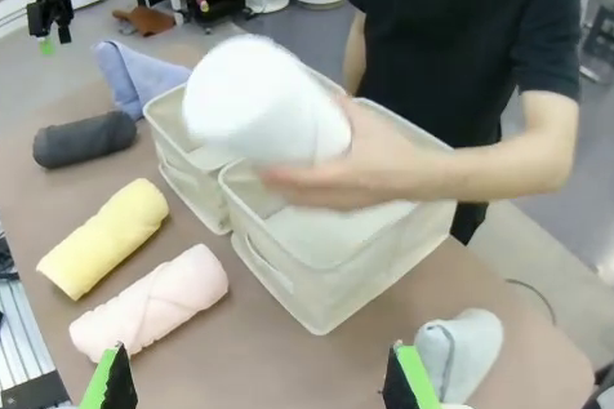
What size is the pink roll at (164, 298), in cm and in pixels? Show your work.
Physical span ≈ 21.5 cm
Edges: (81, 351), (220, 263)
Span in pixels = √((220 - 81)² + (351 - 263)²) = 165 px
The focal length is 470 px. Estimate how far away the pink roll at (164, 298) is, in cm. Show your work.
Distance = focal length · physical span / span in pixels = 470 · 21.5 / 165 = 61.2 cm
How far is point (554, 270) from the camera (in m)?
1.61
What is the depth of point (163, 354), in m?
0.61
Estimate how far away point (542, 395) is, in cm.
50.7
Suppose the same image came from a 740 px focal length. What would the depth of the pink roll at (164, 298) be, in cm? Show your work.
Distance = focal length · physical span / span in pixels = 740 · 21.5 / 165 = 96.4 cm
